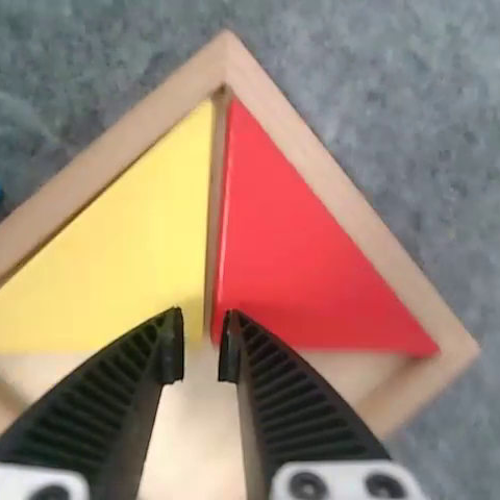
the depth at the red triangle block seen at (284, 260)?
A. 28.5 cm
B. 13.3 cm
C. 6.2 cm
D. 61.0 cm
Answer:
B.
